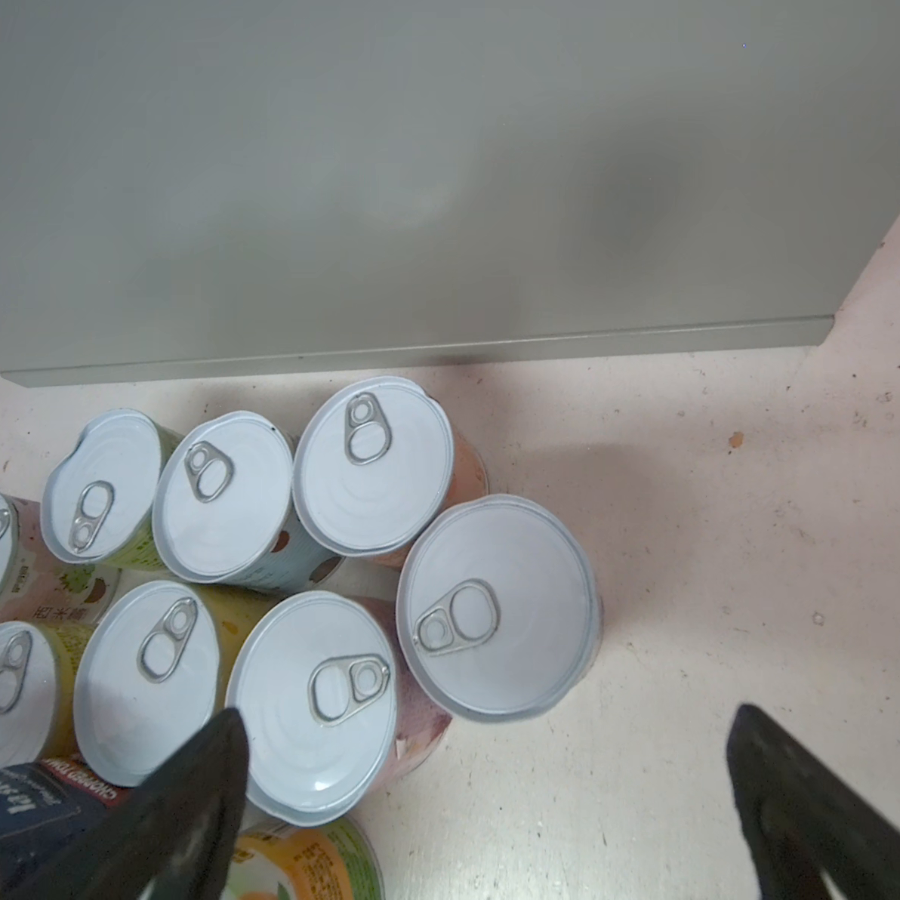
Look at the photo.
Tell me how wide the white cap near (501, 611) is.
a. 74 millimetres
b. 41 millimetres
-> a.
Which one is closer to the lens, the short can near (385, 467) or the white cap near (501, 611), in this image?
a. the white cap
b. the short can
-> a.
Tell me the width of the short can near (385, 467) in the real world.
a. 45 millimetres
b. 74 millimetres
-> b.
